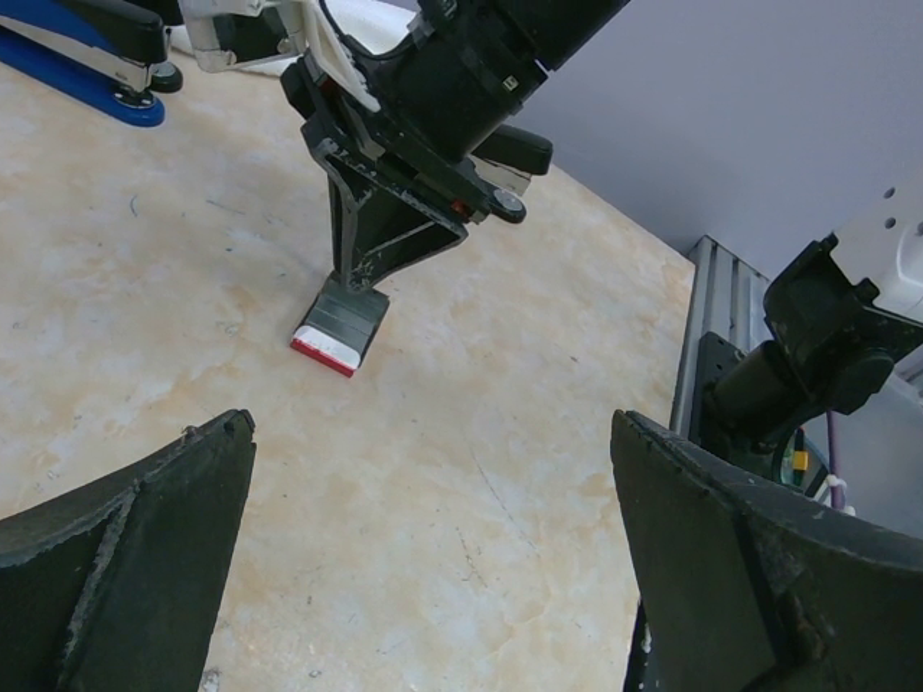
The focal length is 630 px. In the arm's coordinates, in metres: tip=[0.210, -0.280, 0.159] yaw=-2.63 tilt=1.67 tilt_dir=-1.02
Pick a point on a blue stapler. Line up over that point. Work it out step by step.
Blue stapler: pixel (85, 43)
Where the gripper would land: (281, 645)
Offset right in the image ~ -0.191 m
Offset up in the image ~ 0.307 m
Image right, in the arm's axes = (cos(yaw), sin(yaw)) = (cos(-2.63), sin(-2.63)) = (-0.872, -0.490)
Image up, in the arm's axes = (-sin(yaw), cos(yaw)) = (0.490, -0.872)
Move = offset right * image right + offset up * image up = -0.191 * (-0.872, -0.490) + 0.307 * (0.490, -0.872) = (0.317, -0.174) m
New position = tip + move = (0.210, -0.280) + (0.317, -0.174) = (0.527, -0.454) m
Length of the move = sqrt(0.317**2 + (-0.174)**2) = 0.362 m
Already lined up (within 0.02 m)? 0.362 >= 0.02, so no
